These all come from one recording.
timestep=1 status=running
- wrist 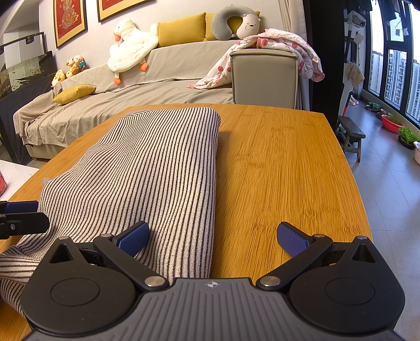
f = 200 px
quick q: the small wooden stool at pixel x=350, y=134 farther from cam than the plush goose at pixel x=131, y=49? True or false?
false
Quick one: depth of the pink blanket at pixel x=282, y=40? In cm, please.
about 60.2 cm
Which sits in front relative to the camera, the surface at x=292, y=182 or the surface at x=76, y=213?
the surface at x=76, y=213
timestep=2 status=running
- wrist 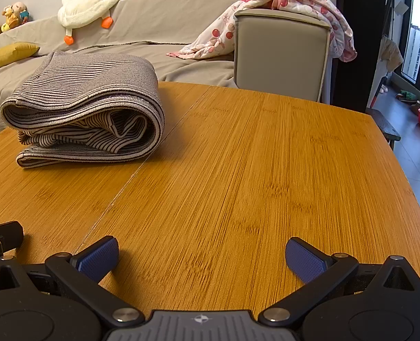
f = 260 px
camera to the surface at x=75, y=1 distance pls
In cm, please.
about 111.6 cm
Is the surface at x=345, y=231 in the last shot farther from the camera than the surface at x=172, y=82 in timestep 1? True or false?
false
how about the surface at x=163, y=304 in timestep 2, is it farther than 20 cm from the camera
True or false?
false
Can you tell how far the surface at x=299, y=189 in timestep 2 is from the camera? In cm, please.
about 20.1 cm
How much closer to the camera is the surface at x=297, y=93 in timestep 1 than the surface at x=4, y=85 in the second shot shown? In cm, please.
26.4 cm
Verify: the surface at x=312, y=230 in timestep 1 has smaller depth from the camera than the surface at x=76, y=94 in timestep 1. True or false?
true
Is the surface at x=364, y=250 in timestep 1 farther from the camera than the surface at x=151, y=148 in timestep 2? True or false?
false
